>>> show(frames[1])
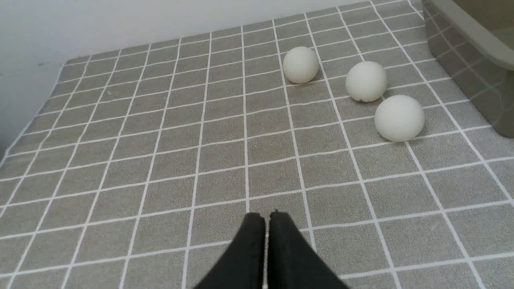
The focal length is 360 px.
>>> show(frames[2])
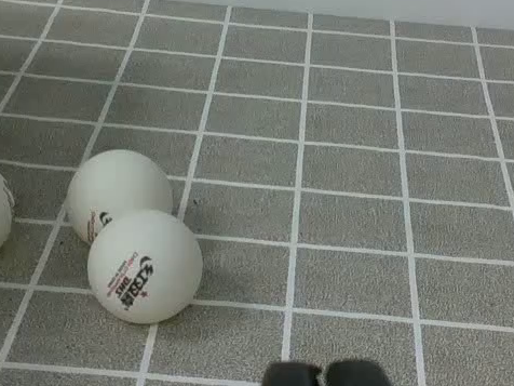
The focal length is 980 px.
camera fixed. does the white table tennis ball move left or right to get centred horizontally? right
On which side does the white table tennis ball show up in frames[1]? right
